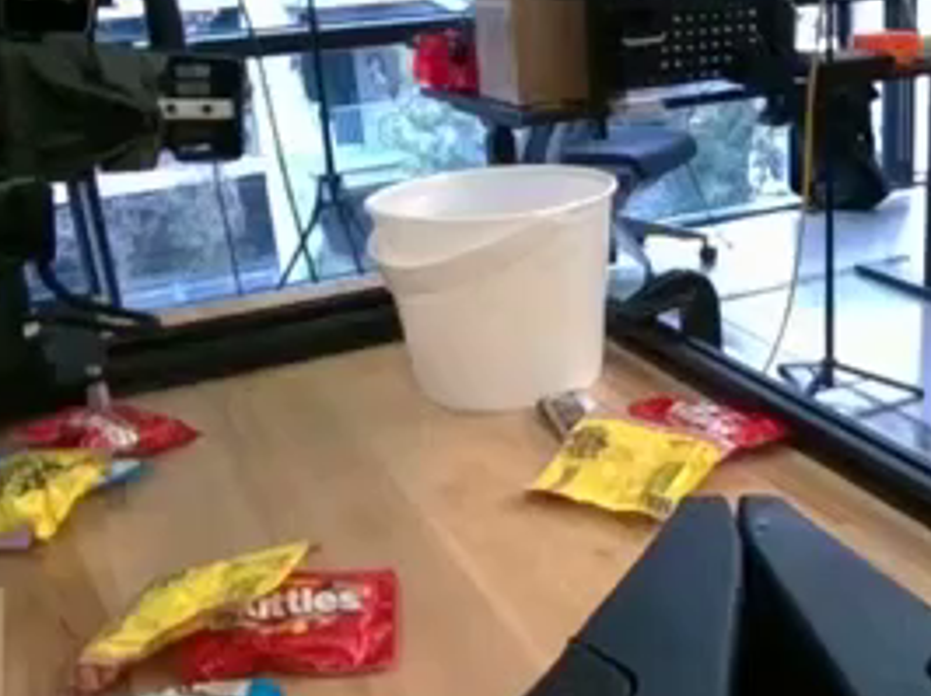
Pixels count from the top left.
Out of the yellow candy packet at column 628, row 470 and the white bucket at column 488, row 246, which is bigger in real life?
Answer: white bucket
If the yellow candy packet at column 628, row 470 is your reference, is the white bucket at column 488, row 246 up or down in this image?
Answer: up
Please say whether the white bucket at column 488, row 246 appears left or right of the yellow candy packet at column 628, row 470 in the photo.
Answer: left
